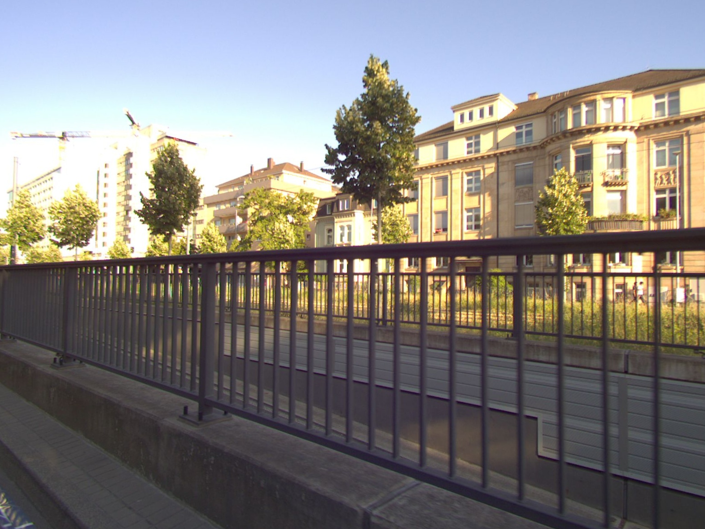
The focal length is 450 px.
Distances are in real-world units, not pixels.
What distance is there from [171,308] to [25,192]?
24222 mm

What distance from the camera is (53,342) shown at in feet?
47.8

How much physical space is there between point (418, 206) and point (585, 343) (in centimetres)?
4219

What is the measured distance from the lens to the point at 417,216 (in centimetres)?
4912

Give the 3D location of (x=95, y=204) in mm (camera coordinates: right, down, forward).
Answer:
(-13851, -3149, 23807)

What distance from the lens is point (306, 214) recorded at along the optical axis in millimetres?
59213

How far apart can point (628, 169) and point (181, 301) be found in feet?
117

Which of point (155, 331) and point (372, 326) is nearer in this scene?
point (372, 326)

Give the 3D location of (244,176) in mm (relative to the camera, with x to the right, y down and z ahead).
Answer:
(-18899, -14950, 77770)

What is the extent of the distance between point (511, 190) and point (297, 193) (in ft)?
84.2

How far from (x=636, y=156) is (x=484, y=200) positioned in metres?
12.7

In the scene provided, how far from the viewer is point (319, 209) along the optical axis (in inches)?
2323

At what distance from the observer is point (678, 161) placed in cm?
3440

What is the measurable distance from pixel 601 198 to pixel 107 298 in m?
38.9

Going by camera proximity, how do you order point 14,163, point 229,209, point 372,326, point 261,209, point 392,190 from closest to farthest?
point 372,326
point 392,190
point 14,163
point 261,209
point 229,209

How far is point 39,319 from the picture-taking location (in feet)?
15.3

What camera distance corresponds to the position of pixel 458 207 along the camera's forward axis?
45598mm

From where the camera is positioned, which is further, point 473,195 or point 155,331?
point 473,195

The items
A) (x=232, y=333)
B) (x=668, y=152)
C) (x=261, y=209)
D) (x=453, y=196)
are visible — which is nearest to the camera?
(x=232, y=333)

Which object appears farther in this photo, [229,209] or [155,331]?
[229,209]

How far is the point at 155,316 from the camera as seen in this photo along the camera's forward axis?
1377 cm

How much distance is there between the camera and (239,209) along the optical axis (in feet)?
193

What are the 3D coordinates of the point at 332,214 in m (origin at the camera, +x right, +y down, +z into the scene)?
(-2.46, -5.94, 55.00)
